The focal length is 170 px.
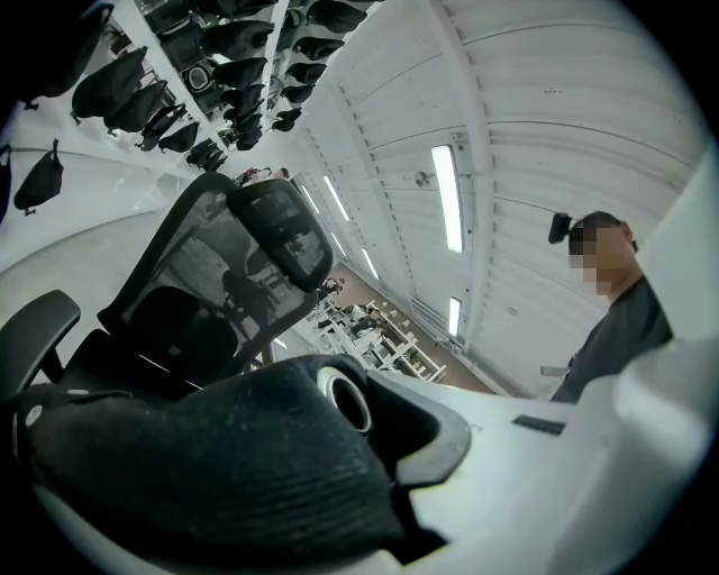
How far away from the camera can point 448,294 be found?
11.202 feet

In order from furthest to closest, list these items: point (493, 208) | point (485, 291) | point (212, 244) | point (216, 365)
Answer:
point (485, 291) > point (493, 208) > point (216, 365) > point (212, 244)

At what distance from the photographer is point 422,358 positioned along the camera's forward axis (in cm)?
389.4

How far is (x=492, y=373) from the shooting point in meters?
3.15

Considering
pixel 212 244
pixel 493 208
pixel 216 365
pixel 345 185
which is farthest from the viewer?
pixel 345 185

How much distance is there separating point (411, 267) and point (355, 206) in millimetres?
2238

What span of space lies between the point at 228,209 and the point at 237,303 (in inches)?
10.82

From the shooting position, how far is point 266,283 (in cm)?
50.6

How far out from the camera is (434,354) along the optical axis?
409.1 cm

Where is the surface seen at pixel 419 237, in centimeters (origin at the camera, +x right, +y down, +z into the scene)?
(117.5, -99.1, 311.0)

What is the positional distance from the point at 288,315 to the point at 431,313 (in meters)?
4.32

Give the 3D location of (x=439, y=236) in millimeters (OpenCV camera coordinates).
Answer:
(1349, -872, 2610)

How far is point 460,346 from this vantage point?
3800 mm

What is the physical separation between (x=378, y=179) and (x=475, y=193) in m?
1.87

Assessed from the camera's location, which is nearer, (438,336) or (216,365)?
(216,365)

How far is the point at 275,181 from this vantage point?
0.36 m

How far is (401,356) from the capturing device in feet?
13.45

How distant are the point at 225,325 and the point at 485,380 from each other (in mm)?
4843

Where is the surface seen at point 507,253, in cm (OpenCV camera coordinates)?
(183.9, -43.9, 169.1)

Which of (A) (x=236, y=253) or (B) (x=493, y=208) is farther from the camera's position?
(B) (x=493, y=208)

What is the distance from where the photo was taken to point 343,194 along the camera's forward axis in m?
4.50

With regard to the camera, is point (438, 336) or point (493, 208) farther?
point (438, 336)

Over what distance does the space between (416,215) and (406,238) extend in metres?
0.78
